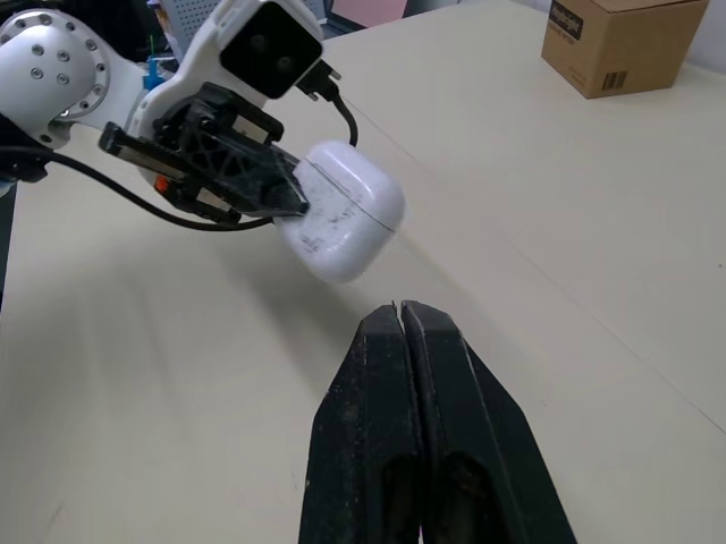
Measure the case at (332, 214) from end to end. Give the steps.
True size ≈ 4.3 cm
Edge pixels: (298, 255), (374, 166)
Size in pixels = √((374 − 298)² + (255 − 166)²) = 117 px
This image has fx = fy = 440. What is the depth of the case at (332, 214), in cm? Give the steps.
Distance = focal length × true size ÷ size in pixels = 440 × 4.3 ÷ 117 = 16.2 cm
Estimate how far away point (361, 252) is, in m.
0.148
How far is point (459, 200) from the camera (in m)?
0.401
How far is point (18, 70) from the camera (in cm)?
22.8
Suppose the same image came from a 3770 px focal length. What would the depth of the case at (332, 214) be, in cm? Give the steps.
Distance = focal length × true size ÷ size in pixels = 3770 × 4.3 ÷ 117 = 138.6 cm
